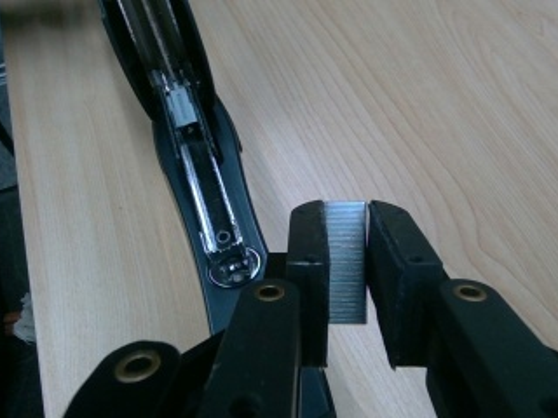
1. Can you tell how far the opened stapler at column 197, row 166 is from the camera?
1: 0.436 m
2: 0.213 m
2
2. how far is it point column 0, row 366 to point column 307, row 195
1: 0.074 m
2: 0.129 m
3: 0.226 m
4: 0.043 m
3
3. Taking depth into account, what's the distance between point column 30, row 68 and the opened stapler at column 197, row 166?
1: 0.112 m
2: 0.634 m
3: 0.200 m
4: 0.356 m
3
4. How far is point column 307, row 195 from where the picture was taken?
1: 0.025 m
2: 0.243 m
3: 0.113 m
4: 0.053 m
2
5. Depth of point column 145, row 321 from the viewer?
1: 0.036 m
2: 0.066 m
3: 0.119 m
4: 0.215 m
4
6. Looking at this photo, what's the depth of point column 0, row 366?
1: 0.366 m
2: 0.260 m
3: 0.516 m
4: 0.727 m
2
